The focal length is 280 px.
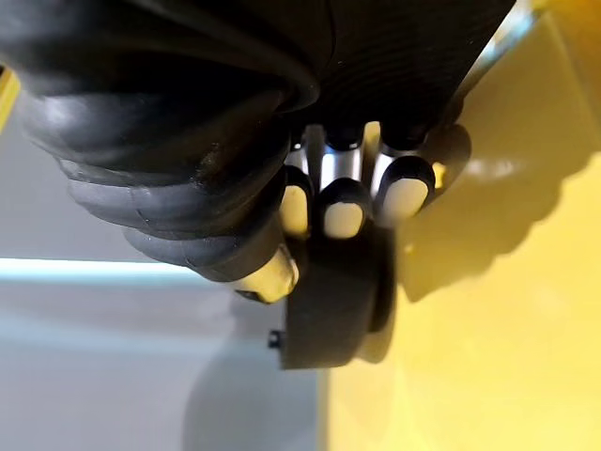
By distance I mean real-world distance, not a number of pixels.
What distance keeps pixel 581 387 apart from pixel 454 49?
0.138 meters

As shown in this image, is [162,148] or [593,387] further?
[593,387]

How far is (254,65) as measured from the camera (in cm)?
5.3

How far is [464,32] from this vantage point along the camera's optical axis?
0.071 meters

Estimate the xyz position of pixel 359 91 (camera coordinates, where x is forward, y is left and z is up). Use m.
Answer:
(0.085, -0.020, 0.044)

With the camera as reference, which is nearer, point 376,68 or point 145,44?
point 145,44

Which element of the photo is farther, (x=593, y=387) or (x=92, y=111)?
(x=593, y=387)

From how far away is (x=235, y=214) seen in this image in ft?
0.238

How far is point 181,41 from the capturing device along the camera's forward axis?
44 millimetres

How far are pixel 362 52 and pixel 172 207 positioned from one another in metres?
0.061

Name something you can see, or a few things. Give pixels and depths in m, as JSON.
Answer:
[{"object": "black ribbed cover", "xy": [160, 141], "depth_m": 0.049}]

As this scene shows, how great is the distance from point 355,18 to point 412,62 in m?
0.022

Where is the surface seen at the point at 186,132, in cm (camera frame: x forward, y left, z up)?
(5.0, 1.9, 1.9)

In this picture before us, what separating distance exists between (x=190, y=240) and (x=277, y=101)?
0.040 metres

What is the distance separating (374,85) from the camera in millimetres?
83

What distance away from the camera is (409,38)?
6.9 cm

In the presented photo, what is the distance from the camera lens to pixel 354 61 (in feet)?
0.244

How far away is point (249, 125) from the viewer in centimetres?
6.0
